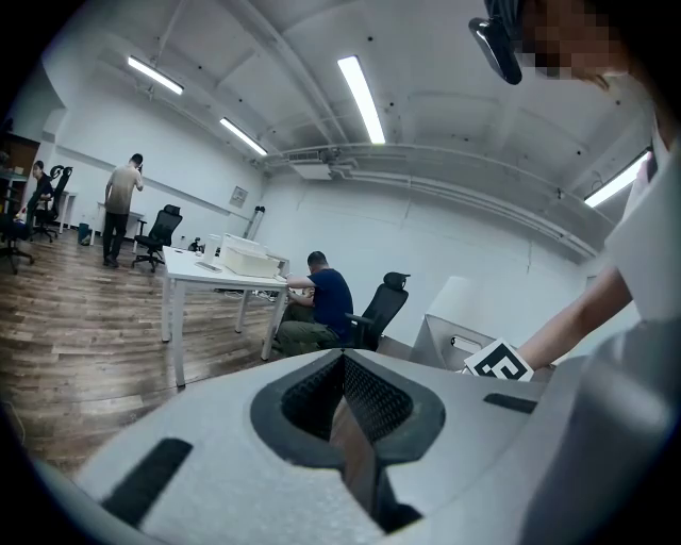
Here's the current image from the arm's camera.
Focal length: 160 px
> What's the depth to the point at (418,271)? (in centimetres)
I'd estimate 260.9 centimetres.
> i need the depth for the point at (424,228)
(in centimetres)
It's about 266.0 centimetres away.
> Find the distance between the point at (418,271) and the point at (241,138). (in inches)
Straight line: 196.1 inches.
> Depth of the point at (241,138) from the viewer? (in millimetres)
That's 2861 millimetres.
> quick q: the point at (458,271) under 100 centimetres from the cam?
no
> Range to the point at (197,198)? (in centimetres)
About 298.4 centimetres.
